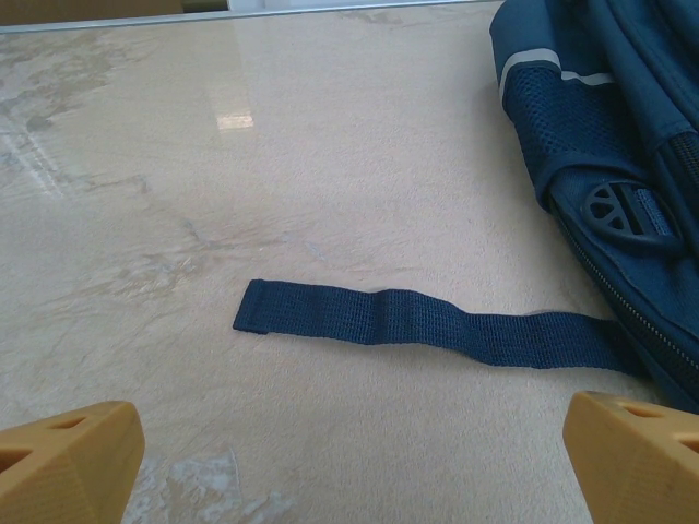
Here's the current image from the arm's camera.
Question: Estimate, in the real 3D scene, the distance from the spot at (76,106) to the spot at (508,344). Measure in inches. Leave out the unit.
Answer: 11.6

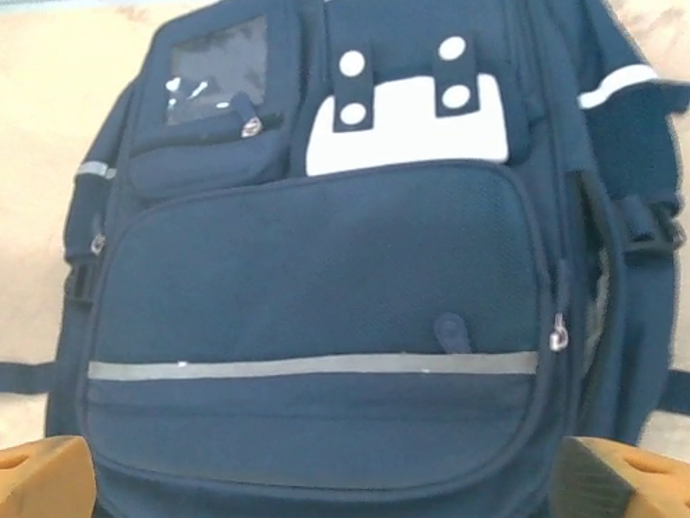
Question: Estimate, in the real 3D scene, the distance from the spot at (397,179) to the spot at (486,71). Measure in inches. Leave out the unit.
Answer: 3.4

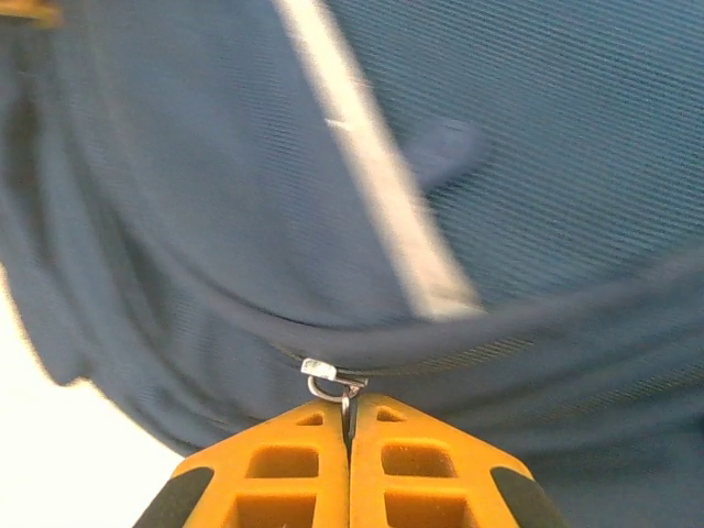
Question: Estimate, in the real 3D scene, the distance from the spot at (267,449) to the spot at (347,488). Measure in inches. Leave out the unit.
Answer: 0.7

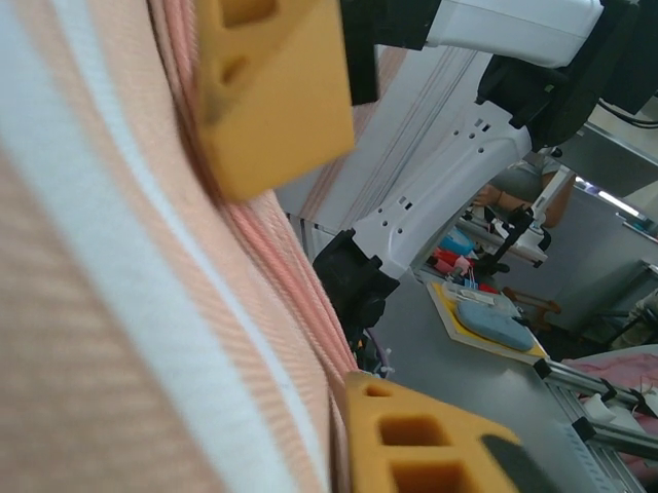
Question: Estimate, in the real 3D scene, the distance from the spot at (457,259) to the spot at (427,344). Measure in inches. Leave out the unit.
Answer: 13.9

